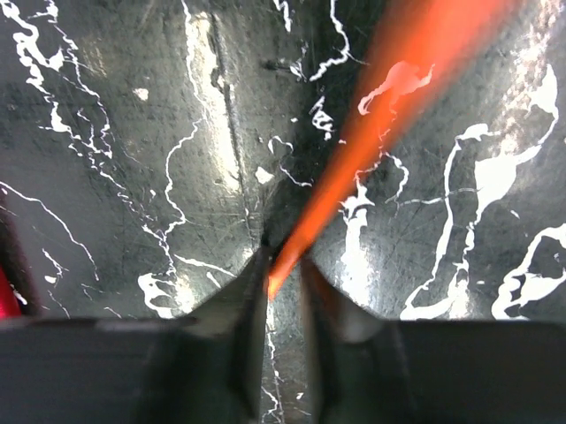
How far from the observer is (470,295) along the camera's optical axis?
15.2cm

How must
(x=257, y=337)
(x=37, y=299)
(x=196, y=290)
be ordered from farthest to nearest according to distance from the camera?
(x=37, y=299), (x=196, y=290), (x=257, y=337)

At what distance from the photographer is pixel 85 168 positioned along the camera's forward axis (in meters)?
0.13

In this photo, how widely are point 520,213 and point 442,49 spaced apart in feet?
0.22

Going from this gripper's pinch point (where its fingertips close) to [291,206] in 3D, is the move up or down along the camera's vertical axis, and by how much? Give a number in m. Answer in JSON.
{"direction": "up", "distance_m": 0.023}

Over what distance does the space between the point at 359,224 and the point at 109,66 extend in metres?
0.10

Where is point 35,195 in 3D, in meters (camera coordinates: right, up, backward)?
(-0.107, 0.009, -0.146)

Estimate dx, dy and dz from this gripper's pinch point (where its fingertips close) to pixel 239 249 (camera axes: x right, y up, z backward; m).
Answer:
(-0.019, 0.005, -0.002)

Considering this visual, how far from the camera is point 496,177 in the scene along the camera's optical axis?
0.12 metres

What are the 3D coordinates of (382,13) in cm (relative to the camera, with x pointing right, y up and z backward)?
(2.6, 5.5, -9.2)

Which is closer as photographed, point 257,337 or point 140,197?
point 257,337

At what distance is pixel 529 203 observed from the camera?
0.12m

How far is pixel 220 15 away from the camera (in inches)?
3.83

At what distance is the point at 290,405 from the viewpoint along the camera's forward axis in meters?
0.23

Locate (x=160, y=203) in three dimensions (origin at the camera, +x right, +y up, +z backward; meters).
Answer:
(-0.051, 0.005, -0.141)

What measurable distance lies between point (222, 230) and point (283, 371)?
0.11 metres

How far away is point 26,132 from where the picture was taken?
0.13m

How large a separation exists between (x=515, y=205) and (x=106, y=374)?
13.5 centimetres

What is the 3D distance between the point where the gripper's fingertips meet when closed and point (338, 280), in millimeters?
28

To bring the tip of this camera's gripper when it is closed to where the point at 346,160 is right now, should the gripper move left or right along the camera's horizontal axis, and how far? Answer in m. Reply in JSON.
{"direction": "right", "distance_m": 0.022}

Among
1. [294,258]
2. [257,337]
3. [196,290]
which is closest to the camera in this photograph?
[257,337]

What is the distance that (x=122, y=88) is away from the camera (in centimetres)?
11.3

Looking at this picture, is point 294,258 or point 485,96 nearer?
point 485,96

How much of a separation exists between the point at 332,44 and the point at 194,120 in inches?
2.01

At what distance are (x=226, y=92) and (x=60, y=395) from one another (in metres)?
0.10

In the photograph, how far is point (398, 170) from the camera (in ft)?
0.39
